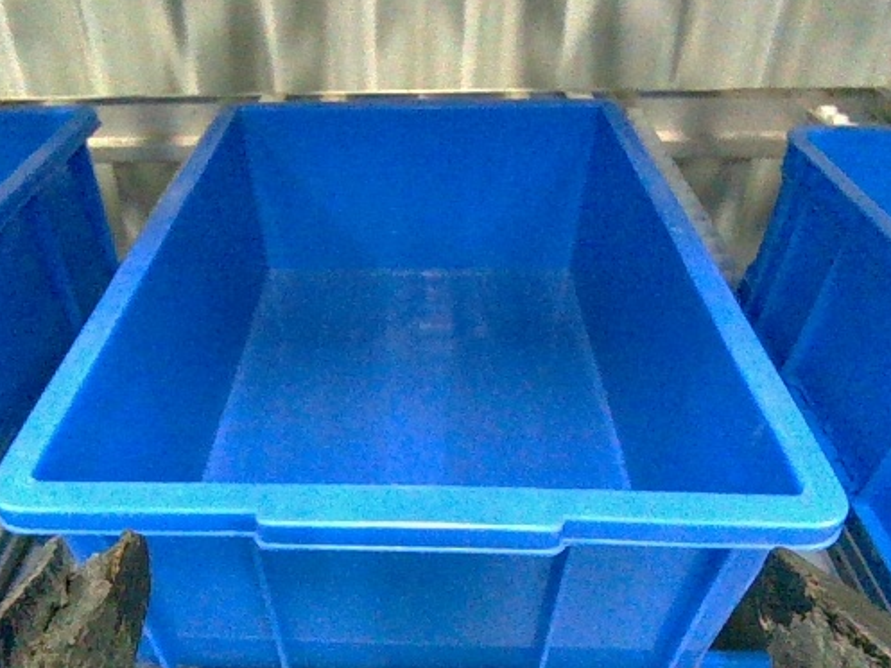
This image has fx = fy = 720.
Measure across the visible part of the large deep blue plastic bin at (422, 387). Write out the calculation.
Physical span ≈ 34.5 cm
Edges: (52, 383), (787, 394)
Apparent span = √((787 − 52)² + (394 − 383)²) = 735 px
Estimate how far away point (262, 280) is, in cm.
74.6
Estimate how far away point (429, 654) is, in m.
0.369
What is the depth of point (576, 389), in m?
0.600
